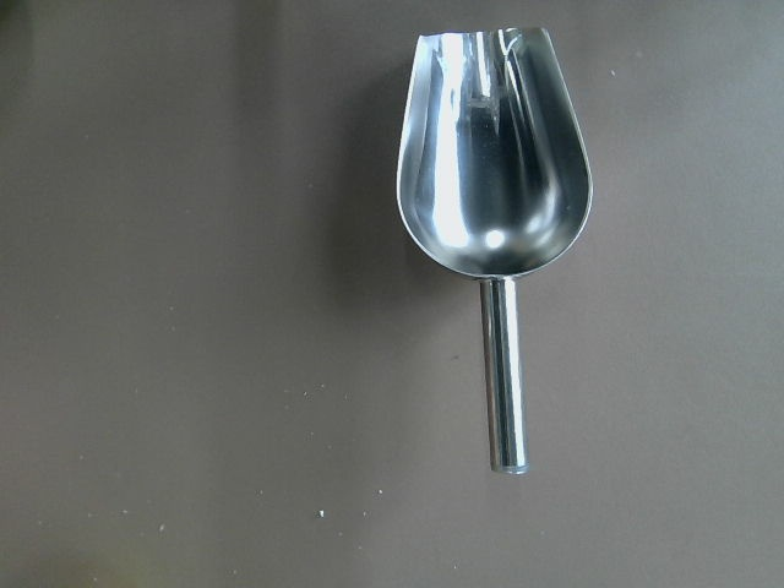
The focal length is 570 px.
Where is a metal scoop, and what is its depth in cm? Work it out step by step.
Pixel: (495, 159)
Endpoints: (494, 31), (494, 469)
Size in pixels = 469 - 31 = 438 px
Real size ≈ 23.3 cm
Depth = focal length · real size / size in pixels = 570 · 23.3 / 438 = 30.3 cm
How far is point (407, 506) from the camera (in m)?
0.33
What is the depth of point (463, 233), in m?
0.30
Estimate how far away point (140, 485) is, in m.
0.34
